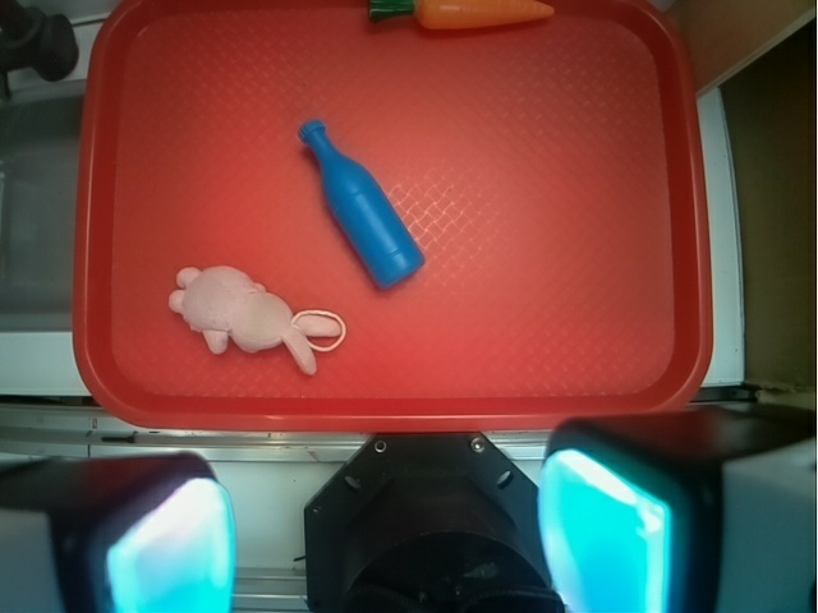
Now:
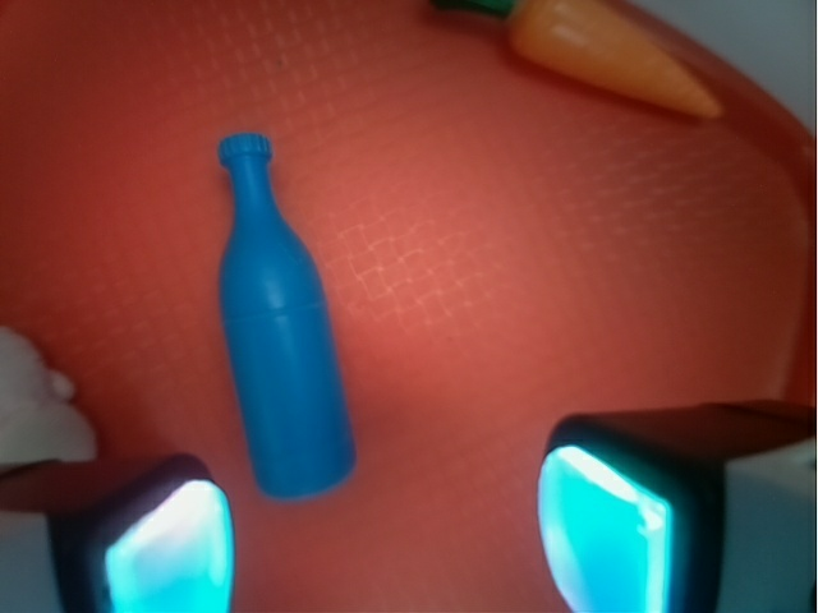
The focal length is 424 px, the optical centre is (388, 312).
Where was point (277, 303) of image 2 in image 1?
[354, 190]
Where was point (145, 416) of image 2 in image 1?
[305, 287]
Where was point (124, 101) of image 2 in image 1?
[232, 134]
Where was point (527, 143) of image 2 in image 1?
[450, 74]
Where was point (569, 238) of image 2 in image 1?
[493, 114]
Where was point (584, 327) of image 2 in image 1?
[521, 158]
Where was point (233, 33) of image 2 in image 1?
[274, 79]
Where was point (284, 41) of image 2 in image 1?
[302, 73]
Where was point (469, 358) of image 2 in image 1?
[463, 197]
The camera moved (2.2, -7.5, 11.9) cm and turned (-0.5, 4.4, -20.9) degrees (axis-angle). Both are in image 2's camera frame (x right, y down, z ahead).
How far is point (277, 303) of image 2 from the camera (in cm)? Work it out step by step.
In image 1: (354, 190)
Lens distortion: small
With the camera's turn undone = (354, 190) rotated by (0.5, -4.4, 20.9) degrees = (369, 175)
Shift in y = 175 - 303 = -128 px
Pixels from centre = 175 - 312 = -137 px
Depth = (focal length · move down - pixels from centre · move ahead) / shift = (424 · (-7.5) - (-137) · 11.9) / (-128) = (-3180 - (-1630.3)) / (-128) = -1549.7 / (-128) = 12.1 cm
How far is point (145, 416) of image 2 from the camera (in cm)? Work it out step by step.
In image 1: (305, 287)
Lens distortion: too large to triangulate
Depth ≈ 14.2 cm
